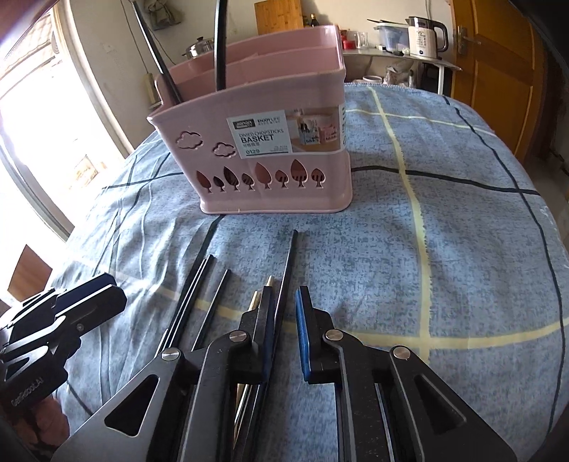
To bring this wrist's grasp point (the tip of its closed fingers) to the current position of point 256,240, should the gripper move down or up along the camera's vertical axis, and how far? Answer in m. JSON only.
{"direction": "up", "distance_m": 0.035}

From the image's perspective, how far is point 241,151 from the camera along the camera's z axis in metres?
0.146

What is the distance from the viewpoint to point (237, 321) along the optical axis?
13.4 cm

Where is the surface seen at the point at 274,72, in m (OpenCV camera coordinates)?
(-0.006, -0.122, 0.127)

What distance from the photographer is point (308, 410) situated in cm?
9.2

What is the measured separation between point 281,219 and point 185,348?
0.124 meters

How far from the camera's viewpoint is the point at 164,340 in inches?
5.25

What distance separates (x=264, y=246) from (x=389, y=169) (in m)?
0.140

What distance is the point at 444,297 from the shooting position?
0.108 metres

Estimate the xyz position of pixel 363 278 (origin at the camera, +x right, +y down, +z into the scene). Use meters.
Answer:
(0.052, 0.026, 0.132)

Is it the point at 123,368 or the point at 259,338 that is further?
the point at 123,368

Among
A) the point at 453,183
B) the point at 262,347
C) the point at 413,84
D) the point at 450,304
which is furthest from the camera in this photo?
the point at 413,84

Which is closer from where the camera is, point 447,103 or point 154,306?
point 154,306

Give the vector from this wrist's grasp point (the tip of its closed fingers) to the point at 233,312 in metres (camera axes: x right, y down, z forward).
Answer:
(-0.034, 0.013, 0.009)

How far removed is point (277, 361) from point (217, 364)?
0.205ft

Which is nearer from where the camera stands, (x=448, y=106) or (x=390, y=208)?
(x=390, y=208)

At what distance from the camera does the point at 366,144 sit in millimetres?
220

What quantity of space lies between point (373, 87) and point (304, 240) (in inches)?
15.33

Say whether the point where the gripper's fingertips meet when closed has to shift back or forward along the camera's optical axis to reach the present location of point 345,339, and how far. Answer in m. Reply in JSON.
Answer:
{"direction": "back", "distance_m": 0.054}

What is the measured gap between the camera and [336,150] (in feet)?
0.441

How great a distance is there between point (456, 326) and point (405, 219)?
8.9cm

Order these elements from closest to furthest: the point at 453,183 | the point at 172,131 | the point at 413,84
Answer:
1. the point at 172,131
2. the point at 453,183
3. the point at 413,84

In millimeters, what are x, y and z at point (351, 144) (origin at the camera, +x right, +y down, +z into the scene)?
(78, -107, 223)

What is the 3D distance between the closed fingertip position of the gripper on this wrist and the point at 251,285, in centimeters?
3.0

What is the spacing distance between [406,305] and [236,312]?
4.31 inches

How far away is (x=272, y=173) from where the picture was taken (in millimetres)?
160

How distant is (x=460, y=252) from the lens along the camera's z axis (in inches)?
4.76
